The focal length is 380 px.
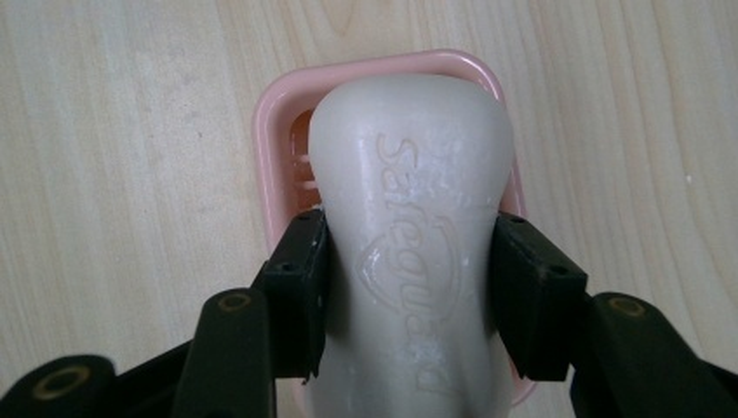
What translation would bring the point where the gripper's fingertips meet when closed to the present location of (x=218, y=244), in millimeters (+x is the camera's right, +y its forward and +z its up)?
(-69, 40, -8)

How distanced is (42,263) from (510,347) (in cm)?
17.5

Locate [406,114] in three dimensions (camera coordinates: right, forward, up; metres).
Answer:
(0.007, 0.071, 0.018)

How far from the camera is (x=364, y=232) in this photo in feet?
0.23

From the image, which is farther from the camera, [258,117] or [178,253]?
[178,253]

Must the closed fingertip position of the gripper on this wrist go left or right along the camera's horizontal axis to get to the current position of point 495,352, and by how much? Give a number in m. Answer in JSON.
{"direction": "right", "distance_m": 0.017}

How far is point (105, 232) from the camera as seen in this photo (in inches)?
5.92

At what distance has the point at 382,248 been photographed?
7.0 cm

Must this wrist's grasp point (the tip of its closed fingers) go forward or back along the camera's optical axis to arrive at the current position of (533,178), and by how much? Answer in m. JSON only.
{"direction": "forward", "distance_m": 0.047}

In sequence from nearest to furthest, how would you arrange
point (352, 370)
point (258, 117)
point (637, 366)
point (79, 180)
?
1. point (637, 366)
2. point (352, 370)
3. point (258, 117)
4. point (79, 180)

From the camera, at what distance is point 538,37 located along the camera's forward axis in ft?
0.52

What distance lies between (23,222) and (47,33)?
0.08 m

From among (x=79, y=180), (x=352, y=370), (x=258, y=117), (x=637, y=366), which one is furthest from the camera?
(x=79, y=180)

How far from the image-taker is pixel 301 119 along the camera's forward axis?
0.13m

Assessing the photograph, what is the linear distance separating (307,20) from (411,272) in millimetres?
128

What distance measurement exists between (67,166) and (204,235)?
0.202 feet

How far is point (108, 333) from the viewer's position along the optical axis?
150 millimetres

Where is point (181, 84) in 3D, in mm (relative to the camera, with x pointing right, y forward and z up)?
(-76, 153, 50)

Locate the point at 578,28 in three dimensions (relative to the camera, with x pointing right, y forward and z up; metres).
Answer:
(0.090, 0.160, 0.077)

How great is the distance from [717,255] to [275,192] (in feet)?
0.62

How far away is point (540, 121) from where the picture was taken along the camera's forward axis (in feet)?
0.52

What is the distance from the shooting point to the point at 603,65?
0.16 m

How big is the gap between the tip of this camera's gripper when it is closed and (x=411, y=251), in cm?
4.3

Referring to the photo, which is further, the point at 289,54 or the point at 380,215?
the point at 289,54

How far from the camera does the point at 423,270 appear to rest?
70mm

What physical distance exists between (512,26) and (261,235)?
0.14 metres

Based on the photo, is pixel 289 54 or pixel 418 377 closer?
pixel 418 377
